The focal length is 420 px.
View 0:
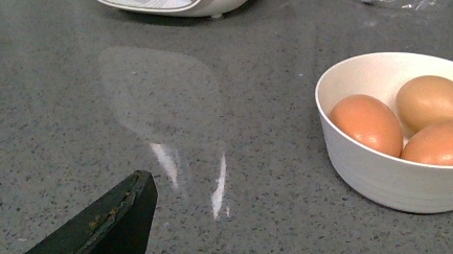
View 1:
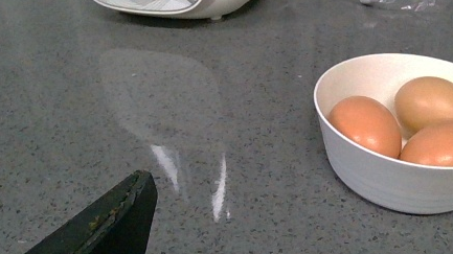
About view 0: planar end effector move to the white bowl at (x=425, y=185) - 0.061 meters to the right, 0.071 meters down
